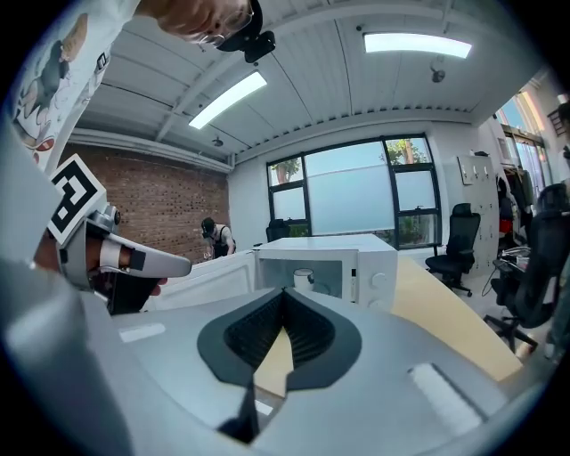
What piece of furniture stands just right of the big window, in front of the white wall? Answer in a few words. A black office chair.
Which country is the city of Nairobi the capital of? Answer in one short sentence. Nairobi is the capital of Kenya.
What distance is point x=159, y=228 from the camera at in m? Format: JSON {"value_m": 1.94}
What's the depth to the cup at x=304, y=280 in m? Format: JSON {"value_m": 0.45}
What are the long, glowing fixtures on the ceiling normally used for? They are used to light up the room.
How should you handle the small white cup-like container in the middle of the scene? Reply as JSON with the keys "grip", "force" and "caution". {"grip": "close the jaws around its sides", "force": "gentle", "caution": "keep it upright in case there is something inside"}
